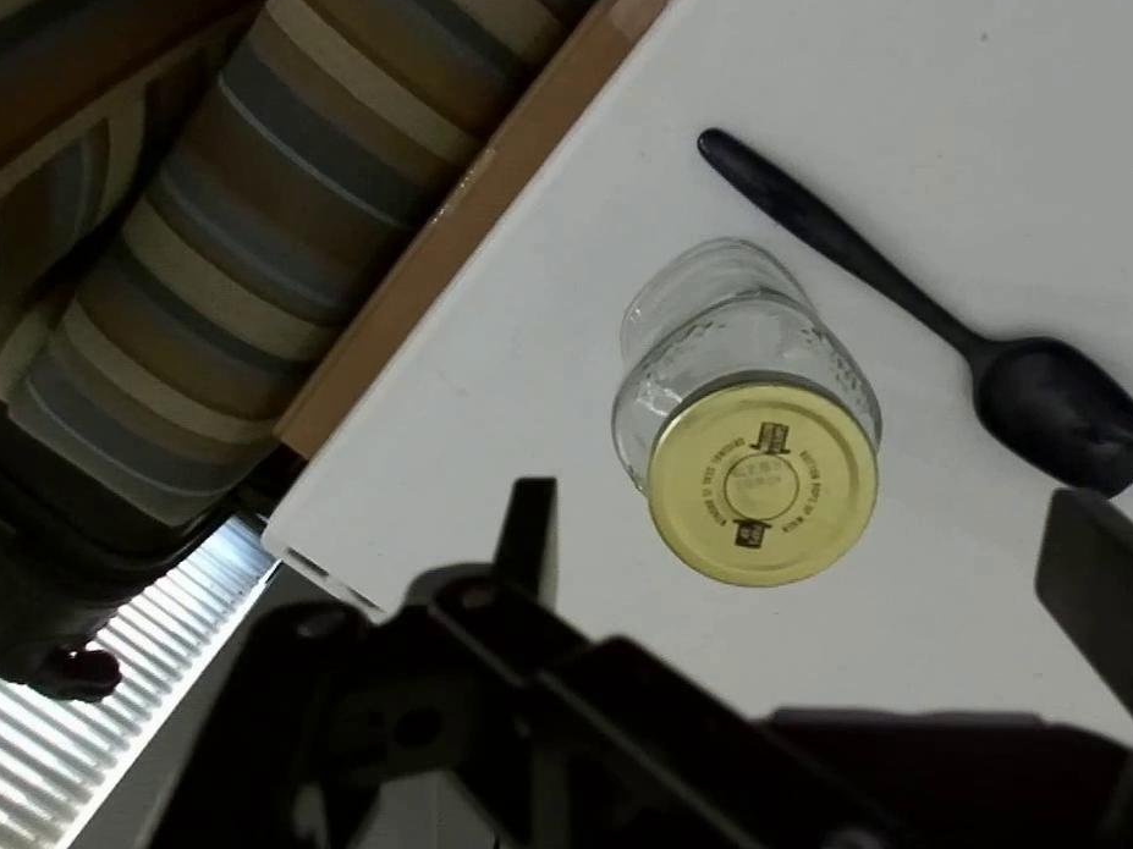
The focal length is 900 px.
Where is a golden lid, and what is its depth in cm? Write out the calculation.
Pixel: (764, 456)
Endpoints: (647, 484), (876, 484)
Size in the image = 876 − 647 = 229 px
Physical size ≈ 6.4 cm
Depth = focal length × physical size ÷ size in the image = 900 × 6.4 ÷ 229 = 25.2 cm
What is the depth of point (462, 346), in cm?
42.6
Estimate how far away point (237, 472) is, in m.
0.543
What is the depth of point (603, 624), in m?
0.476
